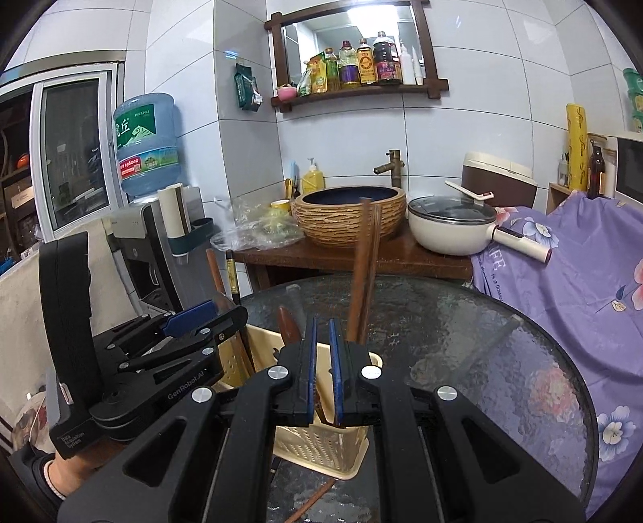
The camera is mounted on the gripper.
camera range to point [319, 47]: 82.6 centimeters
camera range to point [331, 287]: 58.2 centimeters
camera range to point [207, 365]: 11.2 centimeters
camera range to point [308, 299]: 54.8 centimeters
camera range to point [201, 369]: 10.8 centimeters
camera range to point [159, 149]: 67.7 centimeters
depth to point [206, 357]: 11.3 centimeters
